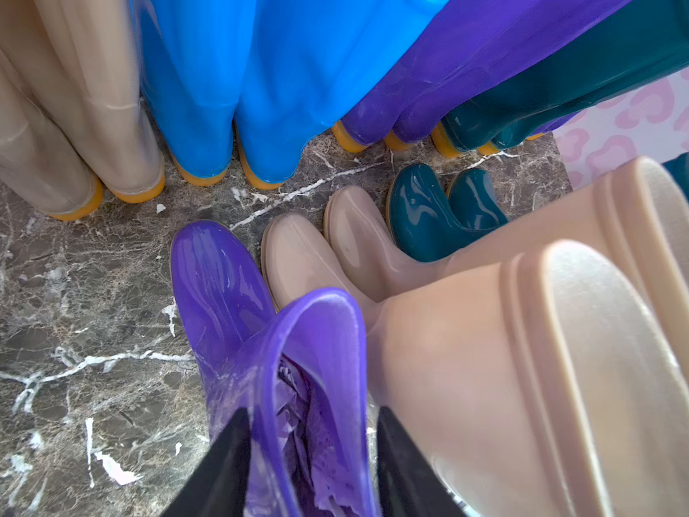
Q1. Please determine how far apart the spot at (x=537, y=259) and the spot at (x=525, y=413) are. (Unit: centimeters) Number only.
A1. 5.7

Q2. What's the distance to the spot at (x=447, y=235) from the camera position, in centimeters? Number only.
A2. 38.6

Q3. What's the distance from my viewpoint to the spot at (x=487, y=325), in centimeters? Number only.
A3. 13.3

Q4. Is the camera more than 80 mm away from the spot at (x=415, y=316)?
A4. yep

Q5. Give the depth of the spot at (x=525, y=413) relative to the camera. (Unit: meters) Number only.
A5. 0.123

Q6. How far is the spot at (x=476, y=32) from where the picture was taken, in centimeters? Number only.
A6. 23.1

